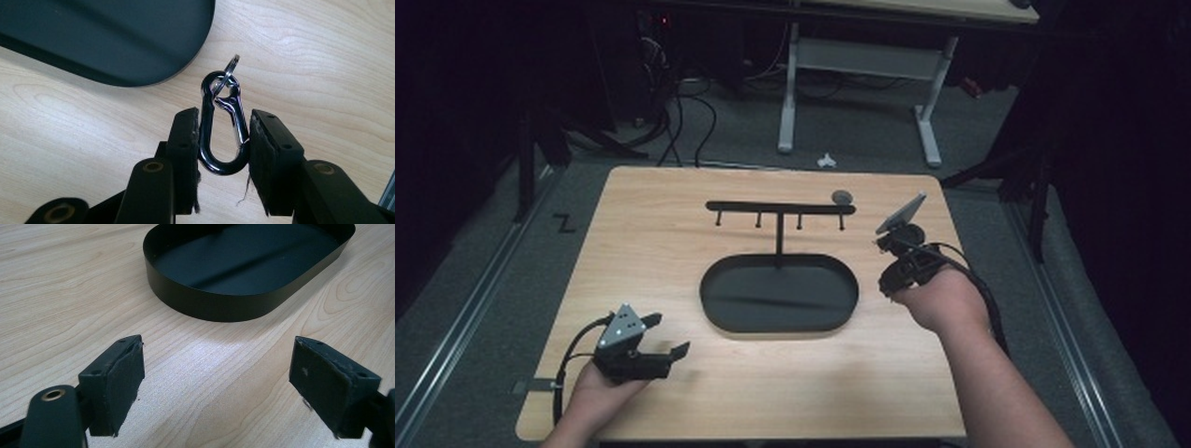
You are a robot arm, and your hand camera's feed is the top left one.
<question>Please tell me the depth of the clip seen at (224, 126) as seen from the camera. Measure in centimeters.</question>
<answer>25.0 cm</answer>
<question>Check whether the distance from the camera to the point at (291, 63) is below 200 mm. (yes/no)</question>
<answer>no</answer>
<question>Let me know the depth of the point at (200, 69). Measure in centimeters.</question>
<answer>24.5 cm</answer>
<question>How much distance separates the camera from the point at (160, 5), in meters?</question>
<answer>0.238 m</answer>
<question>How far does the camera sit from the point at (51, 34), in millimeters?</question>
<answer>235 mm</answer>
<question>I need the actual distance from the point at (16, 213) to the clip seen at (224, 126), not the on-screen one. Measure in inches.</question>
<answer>9.0 in</answer>
